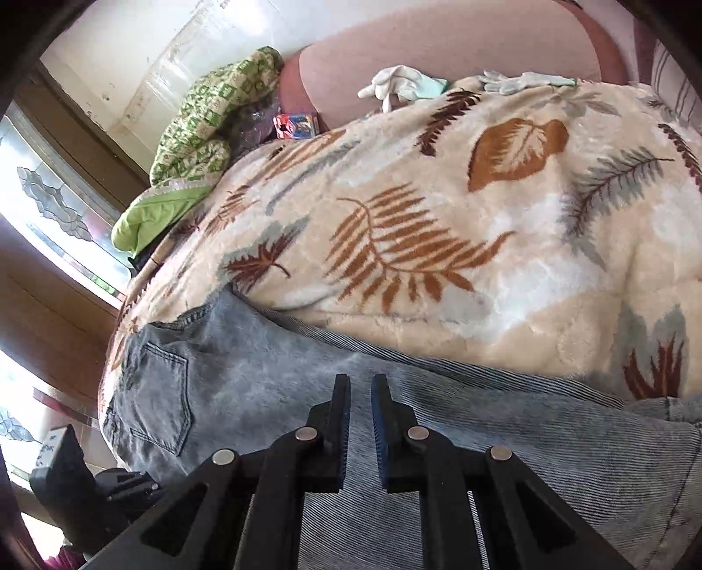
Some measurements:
| point x=442, y=307 depth (mm) | 160 |
| d(point x=226, y=434, point x=335, y=336) (mm) | 112 |
| Distance (point x=447, y=155, point x=397, y=473) (mm) | 287 |
| point x=397, y=473 depth (from camera) (mm) | 63 |
| point x=285, y=177 vs point x=335, y=336 nearer camera | point x=335, y=336 |
